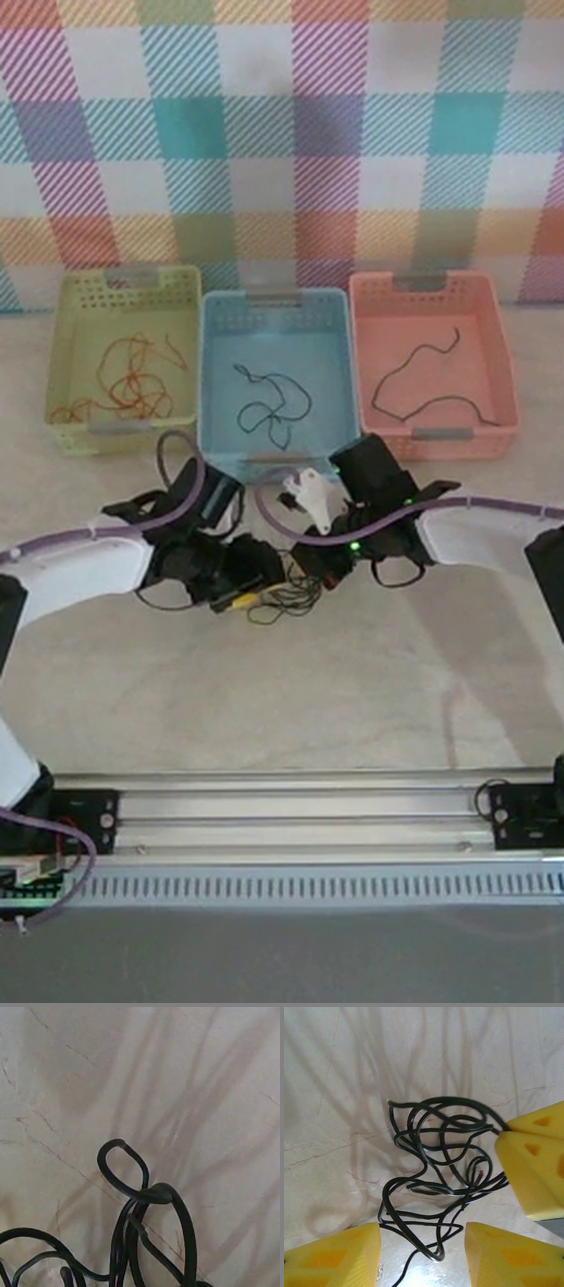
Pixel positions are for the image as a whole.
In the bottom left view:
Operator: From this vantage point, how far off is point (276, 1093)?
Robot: Depth: 0.124 m.
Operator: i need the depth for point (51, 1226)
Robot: Around 0.143 m.
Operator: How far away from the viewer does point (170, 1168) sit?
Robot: Somewhere near 0.132 m.
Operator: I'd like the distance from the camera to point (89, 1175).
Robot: I'd say 0.141 m.
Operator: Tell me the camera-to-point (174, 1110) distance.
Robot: Somewhere near 0.135 m.
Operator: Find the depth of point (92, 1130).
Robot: I'd estimate 0.145 m.
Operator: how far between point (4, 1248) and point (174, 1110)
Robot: Estimated: 0.073 m.
